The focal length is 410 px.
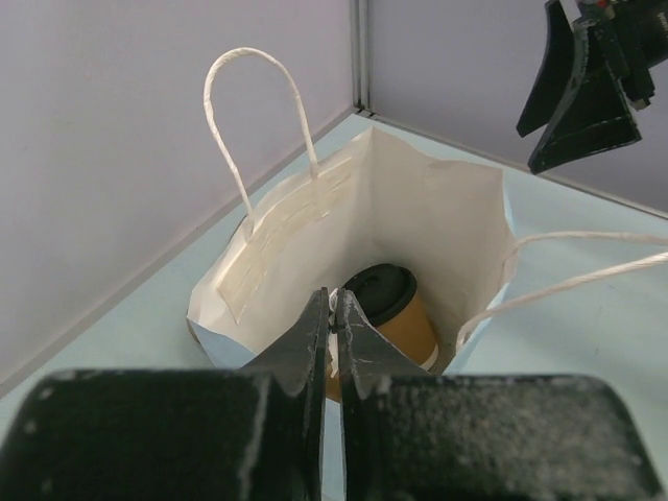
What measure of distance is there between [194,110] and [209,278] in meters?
0.402

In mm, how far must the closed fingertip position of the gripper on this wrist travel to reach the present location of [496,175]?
184

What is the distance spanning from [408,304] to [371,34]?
0.611 m

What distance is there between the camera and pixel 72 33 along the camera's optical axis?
0.407m

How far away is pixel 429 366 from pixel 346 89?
0.612 m

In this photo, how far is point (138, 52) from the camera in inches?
18.40

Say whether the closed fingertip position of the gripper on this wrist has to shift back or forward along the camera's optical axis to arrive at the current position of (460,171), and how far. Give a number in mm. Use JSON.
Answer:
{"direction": "forward", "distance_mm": 142}

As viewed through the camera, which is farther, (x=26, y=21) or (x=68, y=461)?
(x=26, y=21)

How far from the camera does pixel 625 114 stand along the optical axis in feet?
0.994

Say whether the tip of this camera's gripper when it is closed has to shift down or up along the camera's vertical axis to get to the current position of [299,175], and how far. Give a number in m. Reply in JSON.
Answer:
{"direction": "up", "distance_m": 0.074}

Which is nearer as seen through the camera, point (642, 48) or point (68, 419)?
point (68, 419)

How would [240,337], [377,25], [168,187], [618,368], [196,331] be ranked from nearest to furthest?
[196,331] → [240,337] → [618,368] → [168,187] → [377,25]

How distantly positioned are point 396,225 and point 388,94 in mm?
546

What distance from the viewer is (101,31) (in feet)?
1.402

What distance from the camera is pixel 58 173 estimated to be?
0.452 meters

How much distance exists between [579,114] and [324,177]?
0.205m

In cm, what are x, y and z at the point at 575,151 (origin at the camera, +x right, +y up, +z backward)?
(19.7, 8.4, -33.4)

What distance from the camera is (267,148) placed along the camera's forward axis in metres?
0.716

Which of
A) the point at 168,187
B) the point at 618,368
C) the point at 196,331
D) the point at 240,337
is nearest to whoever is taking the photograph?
the point at 196,331

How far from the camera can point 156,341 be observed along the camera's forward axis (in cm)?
51.3

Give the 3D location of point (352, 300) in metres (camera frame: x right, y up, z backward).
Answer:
(0.005, -0.015, -0.133)

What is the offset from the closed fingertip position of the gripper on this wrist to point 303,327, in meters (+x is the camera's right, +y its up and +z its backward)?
(-0.007, -0.002, 0.043)

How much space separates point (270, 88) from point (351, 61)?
0.230 metres

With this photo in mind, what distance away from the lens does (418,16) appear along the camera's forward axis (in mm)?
699

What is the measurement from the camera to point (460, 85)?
28.85 inches

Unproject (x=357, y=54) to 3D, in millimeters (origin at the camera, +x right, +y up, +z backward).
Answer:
(39, 391, -797)

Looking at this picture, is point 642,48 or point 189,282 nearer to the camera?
point 642,48
